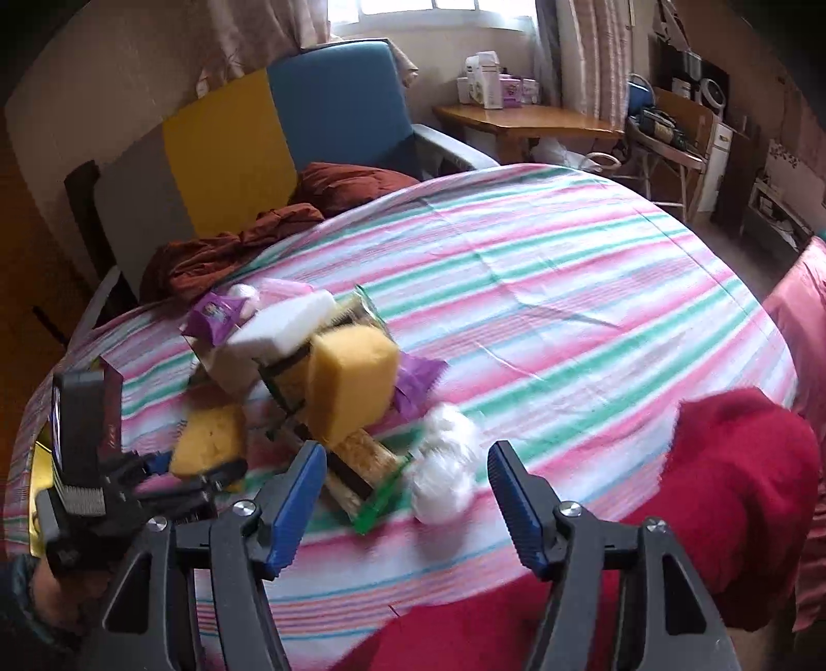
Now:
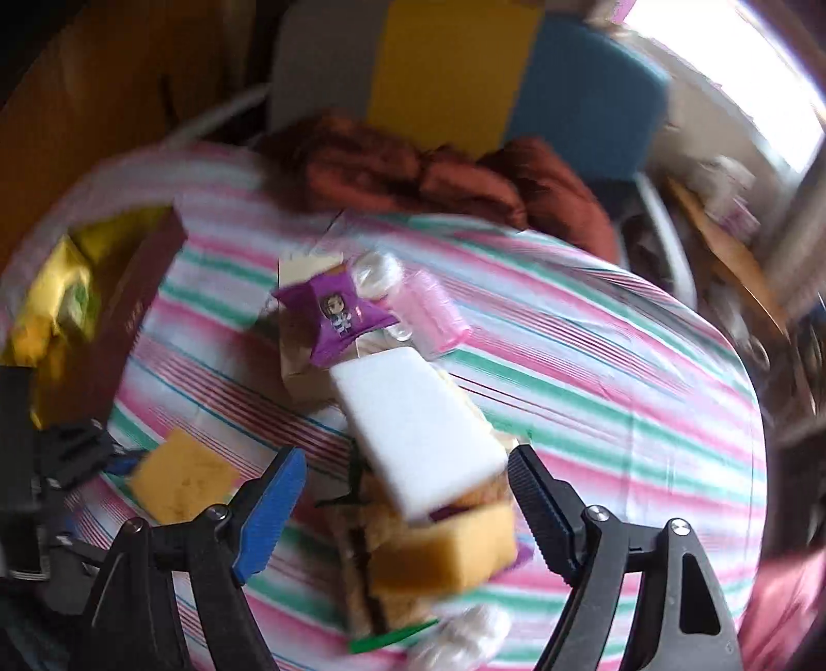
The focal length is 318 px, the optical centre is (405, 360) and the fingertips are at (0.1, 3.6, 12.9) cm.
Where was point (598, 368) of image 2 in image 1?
[426, 248]
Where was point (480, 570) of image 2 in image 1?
[364, 361]
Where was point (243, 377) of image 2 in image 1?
[196, 411]
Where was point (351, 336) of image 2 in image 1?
[232, 322]
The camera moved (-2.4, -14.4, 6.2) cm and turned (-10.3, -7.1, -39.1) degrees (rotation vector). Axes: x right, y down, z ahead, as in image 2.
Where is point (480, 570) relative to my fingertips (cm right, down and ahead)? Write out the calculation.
In image 1: (364, 361)
Lens distortion: too large to triangulate
Depth ~ 12.1 cm
Right of the camera ~ 3.5 cm
Down from the camera ~ 9.8 cm
Offset = (right, down, depth) - fingertips = (3.5, 9.8, 12.1) - (0.1, 3.6, 12.9) = (3.4, 6.2, -0.8) cm
Between the fingers? no
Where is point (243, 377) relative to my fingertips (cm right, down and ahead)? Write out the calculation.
In image 1: (196, 411)
Lens distortion: too large to triangulate
Depth ~ 22.8 cm
Right of the camera ~ -12.8 cm
Down from the camera ~ 1.4 cm
Offset = (right, down, depth) - fingertips = (-12.8, 1.4, 22.8) - (0.1, 3.6, 12.9) = (-12.9, -2.2, 9.9) cm
Between the fingers? no
